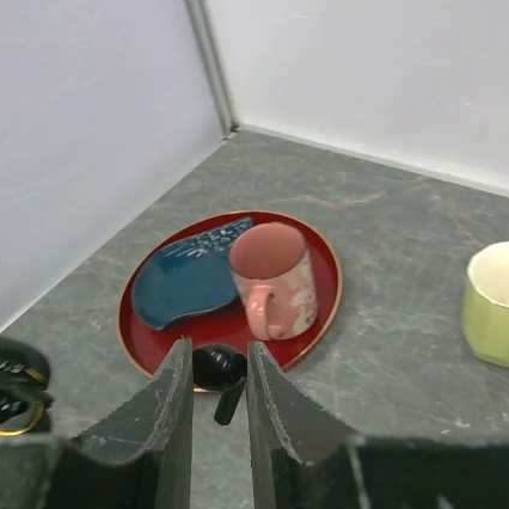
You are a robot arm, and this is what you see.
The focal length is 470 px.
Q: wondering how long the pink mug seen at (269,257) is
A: 13.4 centimetres
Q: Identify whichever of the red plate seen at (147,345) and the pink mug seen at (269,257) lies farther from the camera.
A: The red plate
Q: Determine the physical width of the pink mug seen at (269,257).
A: 8.1 centimetres
